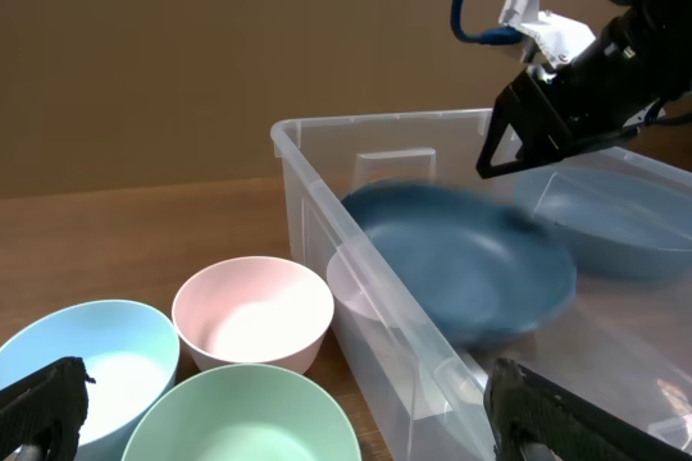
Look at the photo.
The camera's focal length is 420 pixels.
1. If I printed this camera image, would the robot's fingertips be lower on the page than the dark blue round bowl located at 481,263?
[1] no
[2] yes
2
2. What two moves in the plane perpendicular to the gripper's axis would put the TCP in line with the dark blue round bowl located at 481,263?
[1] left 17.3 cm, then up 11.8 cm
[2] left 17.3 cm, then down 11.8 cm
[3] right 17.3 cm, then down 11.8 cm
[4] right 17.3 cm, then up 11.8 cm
3
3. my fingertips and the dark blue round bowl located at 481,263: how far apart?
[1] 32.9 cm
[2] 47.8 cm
1
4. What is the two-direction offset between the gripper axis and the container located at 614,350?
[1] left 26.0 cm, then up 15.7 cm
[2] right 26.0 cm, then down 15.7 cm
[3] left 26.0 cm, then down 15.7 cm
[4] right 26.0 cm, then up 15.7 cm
2
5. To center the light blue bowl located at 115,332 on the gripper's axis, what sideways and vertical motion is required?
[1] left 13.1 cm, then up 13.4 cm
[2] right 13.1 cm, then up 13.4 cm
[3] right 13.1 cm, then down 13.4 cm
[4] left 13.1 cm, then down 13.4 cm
4
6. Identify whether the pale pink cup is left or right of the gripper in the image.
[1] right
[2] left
2
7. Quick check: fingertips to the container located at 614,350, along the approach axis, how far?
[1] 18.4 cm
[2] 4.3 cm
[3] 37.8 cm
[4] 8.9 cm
1
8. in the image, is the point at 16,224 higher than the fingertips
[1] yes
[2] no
1
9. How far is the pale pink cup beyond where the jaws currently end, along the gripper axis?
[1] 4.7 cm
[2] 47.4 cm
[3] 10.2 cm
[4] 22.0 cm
4
